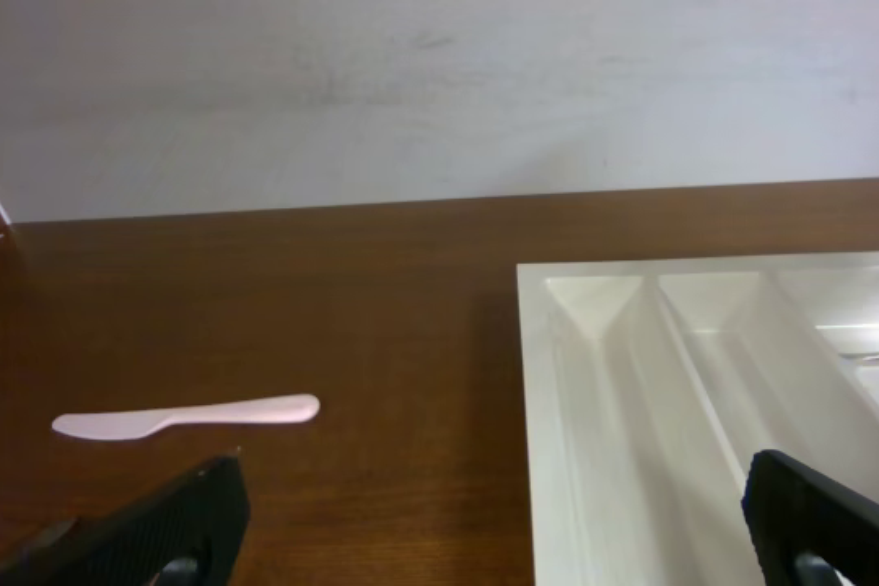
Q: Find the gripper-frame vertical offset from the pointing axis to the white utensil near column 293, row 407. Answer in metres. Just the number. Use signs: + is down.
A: 0.143
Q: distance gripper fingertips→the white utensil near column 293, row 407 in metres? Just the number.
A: 0.281
